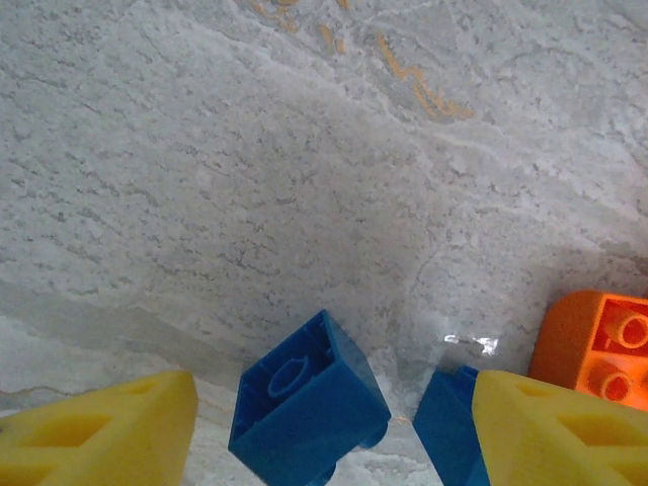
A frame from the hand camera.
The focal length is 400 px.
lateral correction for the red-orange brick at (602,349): right
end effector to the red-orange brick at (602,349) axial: 1.6 centimeters
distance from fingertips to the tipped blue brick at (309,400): 1.0 centimeters
